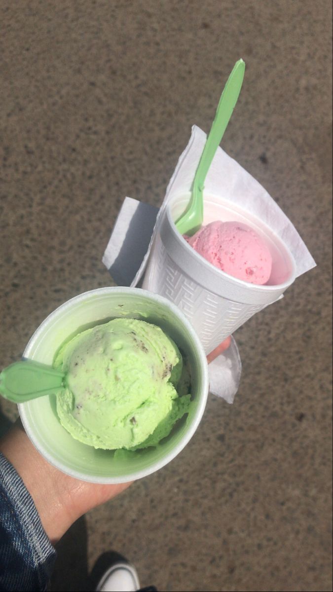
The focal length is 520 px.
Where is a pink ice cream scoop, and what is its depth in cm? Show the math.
Position in the image: (234, 250)
Edges: (197, 231), (271, 270)
Size in pixels = √((271 - 197)² + (270 - 231)²) = 84 px
Real size ≈ 5.2 cm
Depth = focal length × real size / size in pixels = 520 × 5.2 / 84 = 32.2 cm
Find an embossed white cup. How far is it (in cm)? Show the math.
Position in the image: (208, 281)
Edges: (154, 240), (269, 304)
Size in pixels = √((269 - 154)² + (304 - 240)²) = 132 px
Real size ≈ 8.0 cm
Depth = focal length × real size / size in pixels = 520 × 8.0 / 132 = 31.5 cm
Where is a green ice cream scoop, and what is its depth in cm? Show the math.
Position in the image: (121, 385)
Edges: (97, 447), (143, 320)
Size in pixels = √((143 - 97)² + (447 - 320)²) = 135 px
Real size ≈ 6.8 cm
Depth = focal length × real size / size in pixels = 520 × 6.8 / 135 = 26.2 cm
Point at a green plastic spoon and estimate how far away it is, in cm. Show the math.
Position in the image: (210, 149)
Edges: (184, 233), (241, 60)
Size in pixels = √((241 - 184)² + (233 - 60)²) = 182 px
Real size ≈ 11.0 cm
Depth = focal length × real size / size in pixels = 520 × 11.0 / 182 = 31.4 cm
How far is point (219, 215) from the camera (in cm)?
35.5
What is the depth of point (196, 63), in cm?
48.0
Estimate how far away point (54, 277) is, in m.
0.437
